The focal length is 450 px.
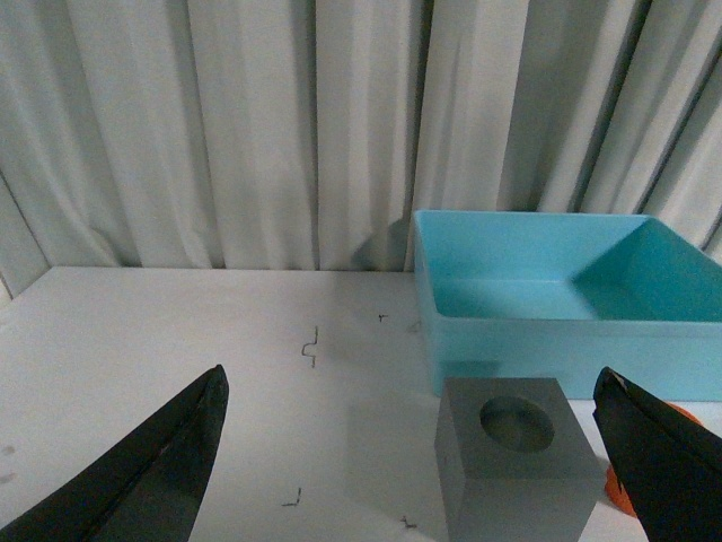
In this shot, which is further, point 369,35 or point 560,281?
point 560,281

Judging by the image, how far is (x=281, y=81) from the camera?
19.78 inches

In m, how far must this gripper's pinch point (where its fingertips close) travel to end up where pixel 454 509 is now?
0.26

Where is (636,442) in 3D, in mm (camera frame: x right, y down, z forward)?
(53, 32, 86)

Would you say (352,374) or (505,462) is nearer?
(505,462)

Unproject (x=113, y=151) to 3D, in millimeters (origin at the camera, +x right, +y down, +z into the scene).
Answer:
(-294, -149, 531)

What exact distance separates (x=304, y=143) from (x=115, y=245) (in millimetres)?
315

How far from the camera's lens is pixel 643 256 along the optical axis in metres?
0.59

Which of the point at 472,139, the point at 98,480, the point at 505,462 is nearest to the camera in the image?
the point at 98,480

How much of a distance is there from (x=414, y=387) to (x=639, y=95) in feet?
1.38

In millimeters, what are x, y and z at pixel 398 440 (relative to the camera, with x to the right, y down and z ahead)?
(34, 147, 404)

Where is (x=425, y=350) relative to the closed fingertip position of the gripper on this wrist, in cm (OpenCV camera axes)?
(6.4, 6.0, 40.3)

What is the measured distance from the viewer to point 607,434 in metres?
0.10

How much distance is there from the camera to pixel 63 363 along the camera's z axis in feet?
1.59

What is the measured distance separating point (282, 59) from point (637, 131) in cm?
42.3

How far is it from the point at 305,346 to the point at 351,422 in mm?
122

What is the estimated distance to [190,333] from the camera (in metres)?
0.53

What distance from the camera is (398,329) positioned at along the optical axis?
54.0 centimetres

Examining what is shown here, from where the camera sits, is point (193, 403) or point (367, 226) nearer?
point (193, 403)

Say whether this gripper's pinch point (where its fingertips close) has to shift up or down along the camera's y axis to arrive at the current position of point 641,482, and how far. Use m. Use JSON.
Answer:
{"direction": "down", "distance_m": 0.018}

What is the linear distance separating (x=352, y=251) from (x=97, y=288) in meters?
0.35

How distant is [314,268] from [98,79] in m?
0.34

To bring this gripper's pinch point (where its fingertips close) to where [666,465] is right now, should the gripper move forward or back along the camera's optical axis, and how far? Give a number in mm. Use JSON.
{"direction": "back", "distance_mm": 22}

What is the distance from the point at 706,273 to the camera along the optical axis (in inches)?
19.31

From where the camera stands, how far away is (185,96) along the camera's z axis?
51.4 centimetres

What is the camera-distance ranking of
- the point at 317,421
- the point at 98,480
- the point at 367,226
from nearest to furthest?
the point at 98,480
the point at 317,421
the point at 367,226

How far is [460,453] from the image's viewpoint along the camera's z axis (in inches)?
11.63
